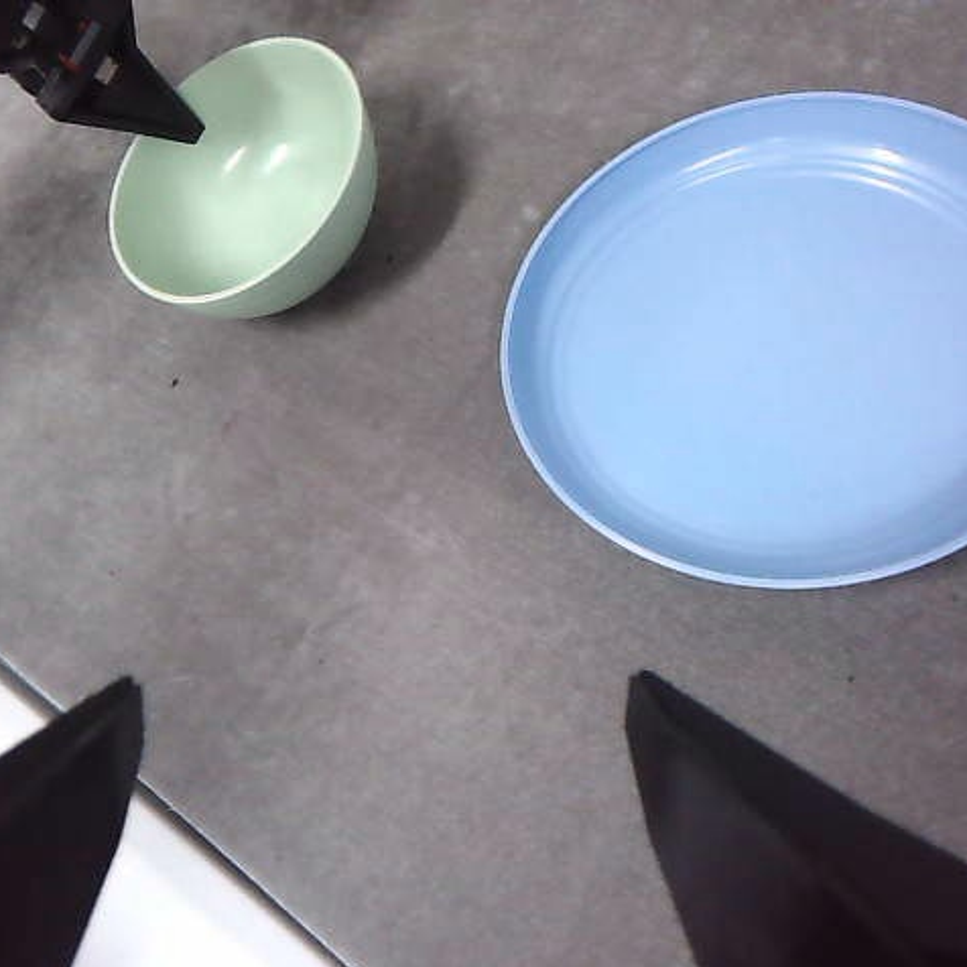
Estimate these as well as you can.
Looking through the camera, the plate @ (x=775, y=336) is about 353 millimeters away.
In the wrist camera view, aligning the jaws with the bowl @ (x=248, y=171) takes a move of 69 millimeters to the left and 52 millimeters up.
To be level with the bowl @ (x=248, y=171), the gripper must still advance 388 millimeters.
